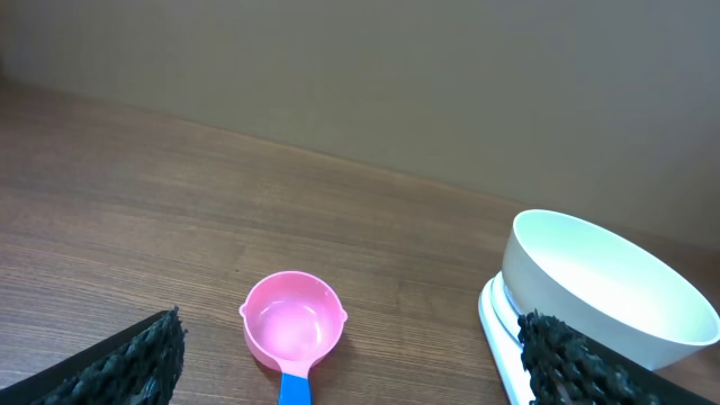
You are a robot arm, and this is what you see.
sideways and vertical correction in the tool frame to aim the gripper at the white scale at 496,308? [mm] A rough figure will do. The gripper should go 128mm to the right and 166mm down.
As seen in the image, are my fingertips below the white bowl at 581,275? Yes.
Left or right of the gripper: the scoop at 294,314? Hmm, left.
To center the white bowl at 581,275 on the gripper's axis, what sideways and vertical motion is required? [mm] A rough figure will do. The in-plane displacement from the gripper axis to the white bowl at 581,275 amounts to 232mm to the right and 163mm down.
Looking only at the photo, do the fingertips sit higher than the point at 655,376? Yes.
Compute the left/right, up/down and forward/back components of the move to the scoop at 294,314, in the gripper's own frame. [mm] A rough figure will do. In the gripper frame, the offset from the fingertips to the scoop at 294,314 is 54mm to the left, 142mm down and 158mm forward.
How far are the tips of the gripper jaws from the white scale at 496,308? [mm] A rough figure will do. Roughly 284mm.
